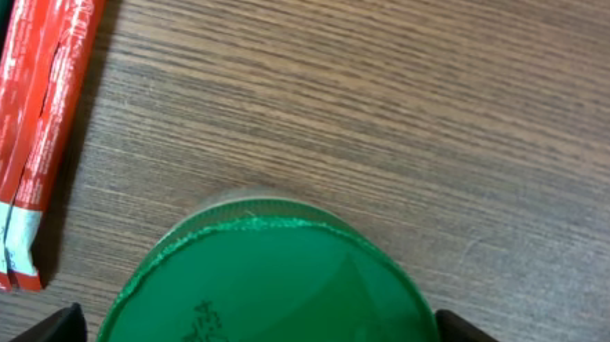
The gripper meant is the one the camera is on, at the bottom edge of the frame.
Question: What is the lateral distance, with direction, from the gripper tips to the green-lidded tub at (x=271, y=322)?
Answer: 0.3 centimetres right

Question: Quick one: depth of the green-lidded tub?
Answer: approx. 7.9 centimetres

